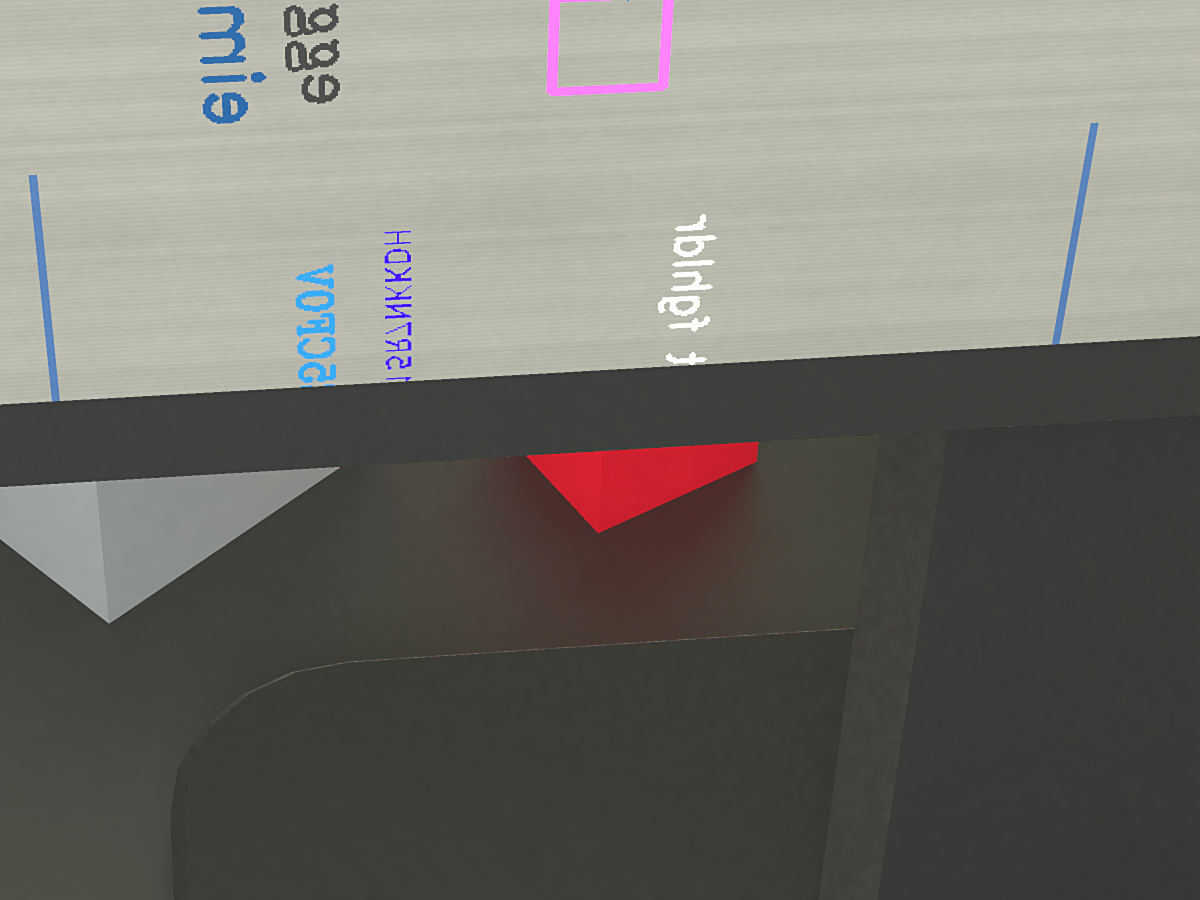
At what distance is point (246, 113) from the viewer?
0.286 metres

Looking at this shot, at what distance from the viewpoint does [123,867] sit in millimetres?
449

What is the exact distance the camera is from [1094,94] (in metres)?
0.296

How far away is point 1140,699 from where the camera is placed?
0.370m

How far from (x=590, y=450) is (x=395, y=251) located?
0.033 metres

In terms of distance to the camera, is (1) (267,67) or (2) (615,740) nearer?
(1) (267,67)

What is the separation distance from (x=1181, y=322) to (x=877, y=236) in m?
0.033

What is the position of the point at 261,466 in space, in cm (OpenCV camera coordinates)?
(-3.2, 0.2, 31.6)

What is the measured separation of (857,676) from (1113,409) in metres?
0.078

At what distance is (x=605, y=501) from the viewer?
49.4 centimetres

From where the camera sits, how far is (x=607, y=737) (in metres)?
0.455

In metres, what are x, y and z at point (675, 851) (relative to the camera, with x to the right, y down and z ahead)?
(0.010, 0.053, 0.441)

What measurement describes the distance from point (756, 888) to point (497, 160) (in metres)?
0.169

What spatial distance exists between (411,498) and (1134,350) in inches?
7.87

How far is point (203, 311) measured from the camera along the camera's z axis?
0.987 ft

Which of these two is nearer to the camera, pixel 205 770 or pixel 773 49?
pixel 773 49

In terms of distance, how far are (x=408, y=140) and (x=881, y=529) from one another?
0.103 meters

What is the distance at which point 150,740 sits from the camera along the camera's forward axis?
0.465 m

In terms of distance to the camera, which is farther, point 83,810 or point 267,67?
point 83,810

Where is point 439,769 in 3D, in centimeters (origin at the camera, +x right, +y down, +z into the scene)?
(-2.2, 4.3, 45.0)

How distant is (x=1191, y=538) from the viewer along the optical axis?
1.158 ft
